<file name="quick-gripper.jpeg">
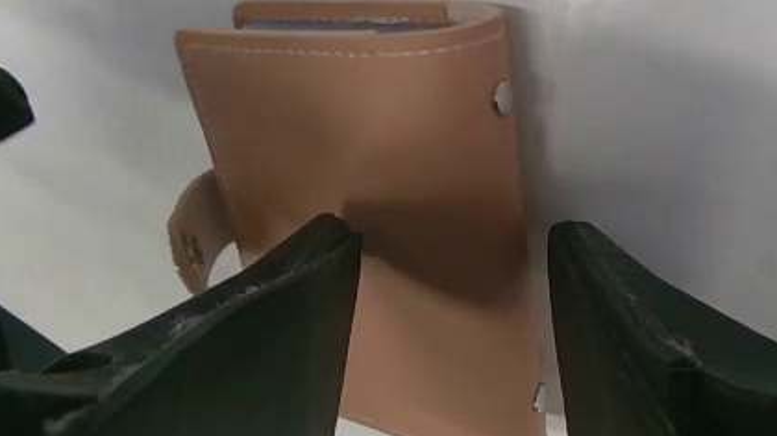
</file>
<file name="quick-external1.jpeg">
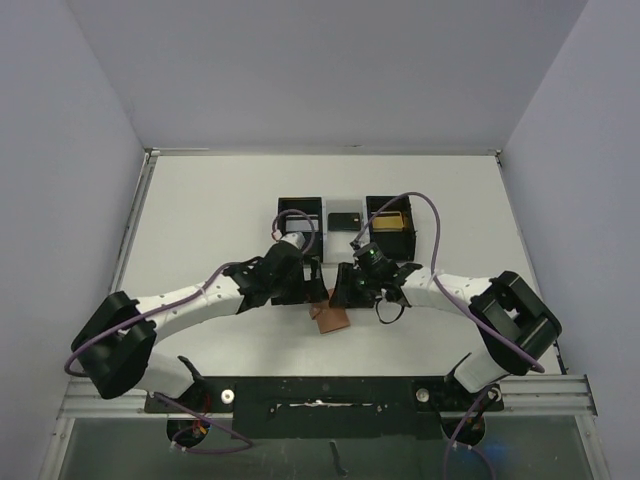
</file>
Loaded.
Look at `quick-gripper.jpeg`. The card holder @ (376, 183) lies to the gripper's left.
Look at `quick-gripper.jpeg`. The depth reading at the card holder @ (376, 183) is 0.145 meters.
